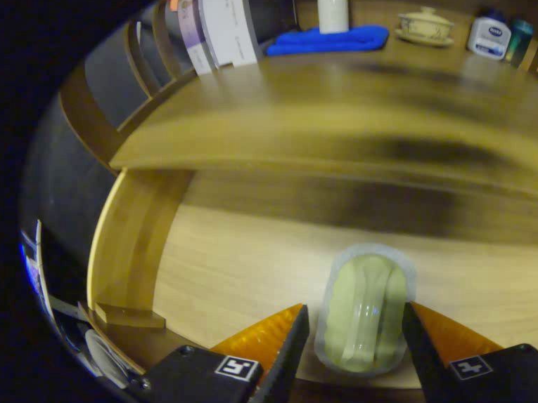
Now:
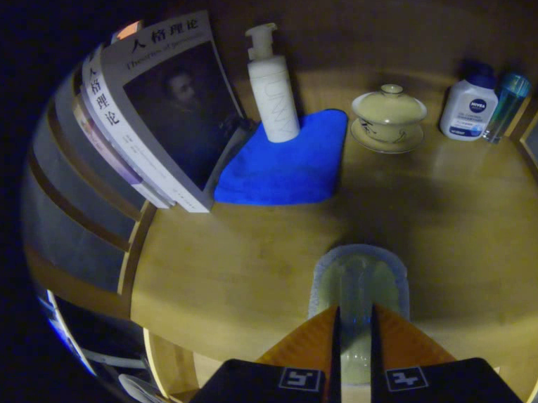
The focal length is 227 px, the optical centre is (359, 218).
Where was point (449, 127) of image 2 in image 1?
[474, 45]
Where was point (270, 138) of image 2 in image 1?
[323, 31]
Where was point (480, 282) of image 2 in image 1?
[526, 115]
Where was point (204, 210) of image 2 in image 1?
[252, 60]
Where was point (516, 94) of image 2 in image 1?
[524, 32]
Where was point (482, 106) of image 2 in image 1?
[499, 32]
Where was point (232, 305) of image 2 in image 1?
[255, 98]
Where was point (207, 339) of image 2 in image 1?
[198, 135]
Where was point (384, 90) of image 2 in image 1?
[422, 10]
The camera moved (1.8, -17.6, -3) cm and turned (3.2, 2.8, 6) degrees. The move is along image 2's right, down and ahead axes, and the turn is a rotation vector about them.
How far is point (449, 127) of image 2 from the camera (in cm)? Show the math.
In image 1: (474, 45)
Lens distortion: too large to triangulate
Depth by eye ~ 26.1 cm
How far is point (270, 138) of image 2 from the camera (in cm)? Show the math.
In image 1: (323, 31)
Lens distortion: too large to triangulate
Depth by eye ~ 24.8 cm
